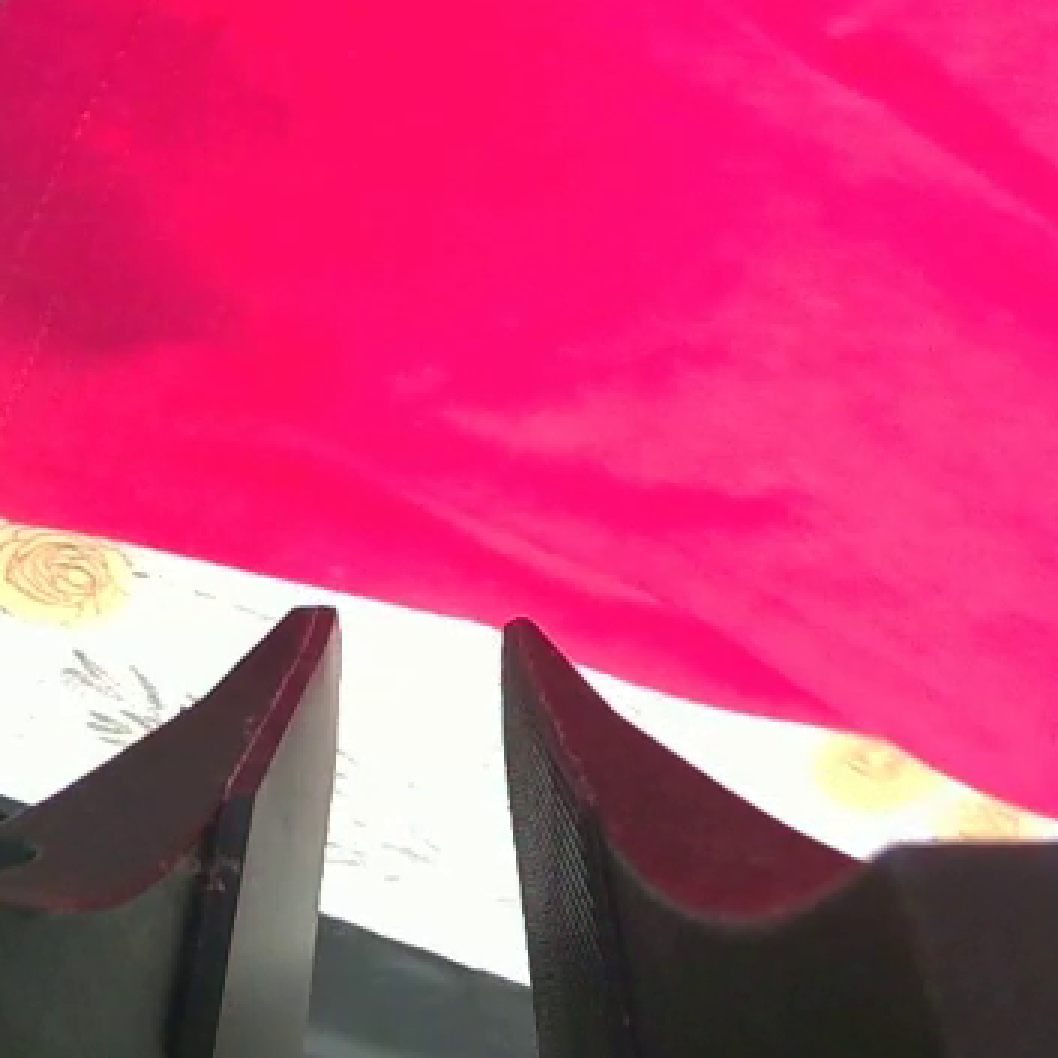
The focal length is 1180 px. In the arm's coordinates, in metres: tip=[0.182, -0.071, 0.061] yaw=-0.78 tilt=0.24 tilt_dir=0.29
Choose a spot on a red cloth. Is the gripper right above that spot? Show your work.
Red cloth: pixel (780, 229)
Going straight down, the gripper lands at: (382, 454)
Gap right in the image ≈ 0.057 m
Gap up in the image ≈ 0.033 m
Image right, in the arm's axes = (cos(yaw), sin(yaw)) = (cos(-0.78), sin(-0.78)) = (0.711, -0.703)
Image up, in the arm's axes = (-sin(yaw), cos(yaw)) = (0.703, 0.711)
Move = gap right × image right + gap up × image up = 0.057 × (0.711, -0.703) + 0.033 × (0.703, 0.711) = (0.064, -0.017) m
Target = tip + move = (0.182, -0.071) + (0.064, -0.017) = (0.246, -0.088) m
Length of the move = √(0.064² + (-0.017)²) = 0.066 m
Lined up (within 0.02 m)? 0.066 ≥ 0.02, so no
